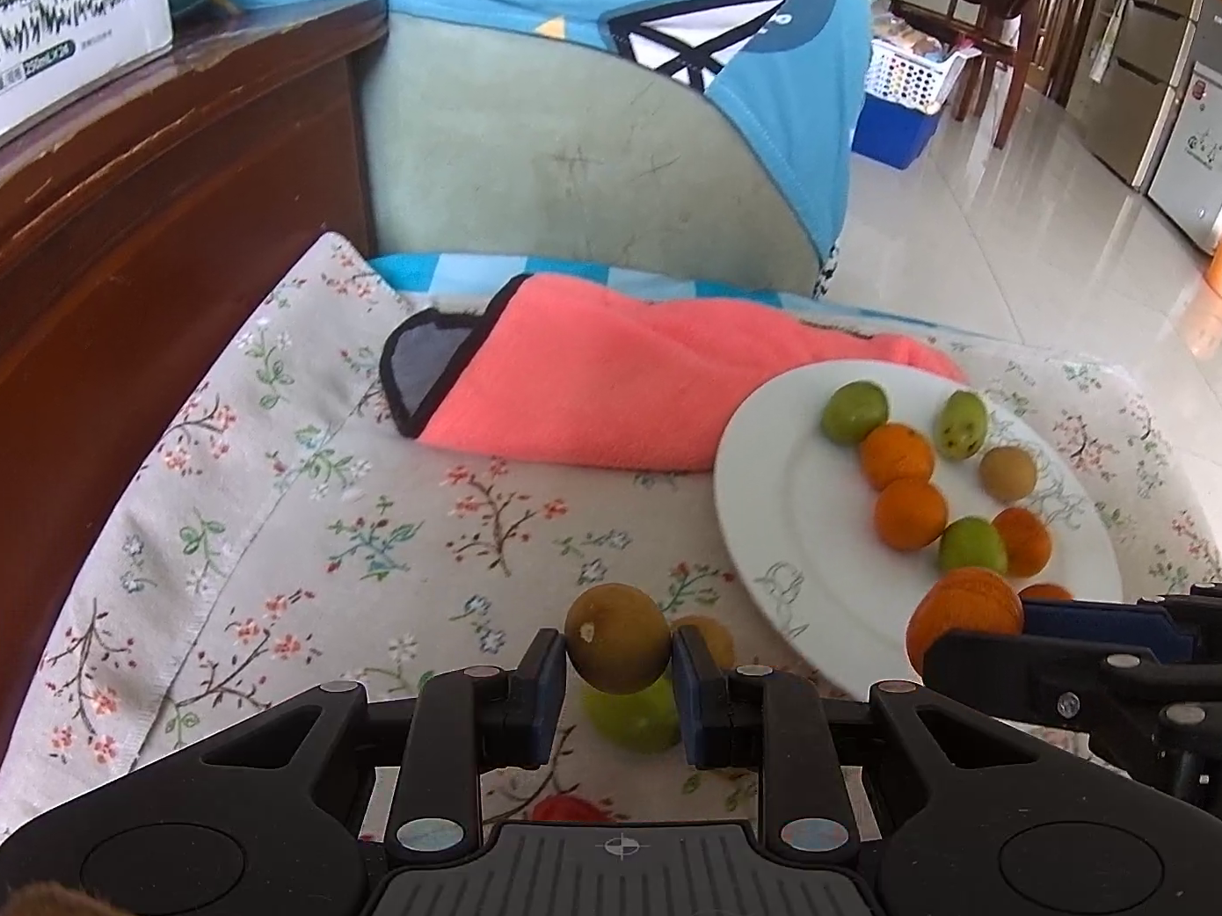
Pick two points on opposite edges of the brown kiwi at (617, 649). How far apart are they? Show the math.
Actual size ≈ 2.5 cm
Opposite edges: (617, 584), (617, 694)
Size in pixels = 694 − 584 = 110 px
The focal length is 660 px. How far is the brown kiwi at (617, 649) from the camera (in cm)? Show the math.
Distance = focal length × actual size ÷ size in pixels = 660 × 2.5 ÷ 110 = 15.0 cm
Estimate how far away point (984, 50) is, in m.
1.598
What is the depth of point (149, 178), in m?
0.195
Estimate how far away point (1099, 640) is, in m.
0.132
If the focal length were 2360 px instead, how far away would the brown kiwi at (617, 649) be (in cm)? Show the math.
Distance = focal length × actual size ÷ size in pixels = 2360 × 2.5 ÷ 110 = 53.6 cm
